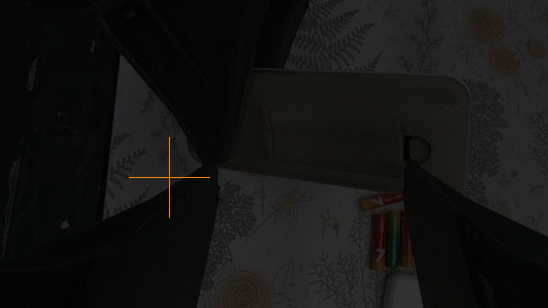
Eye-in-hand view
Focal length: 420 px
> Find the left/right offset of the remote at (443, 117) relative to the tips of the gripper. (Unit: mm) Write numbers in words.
Right by forty-eight millimetres.
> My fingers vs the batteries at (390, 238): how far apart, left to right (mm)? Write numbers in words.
Right by sixty millimetres.
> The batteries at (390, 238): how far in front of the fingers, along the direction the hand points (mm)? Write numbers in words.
Sixty millimetres.
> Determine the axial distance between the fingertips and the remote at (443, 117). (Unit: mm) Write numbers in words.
Seventeen millimetres.
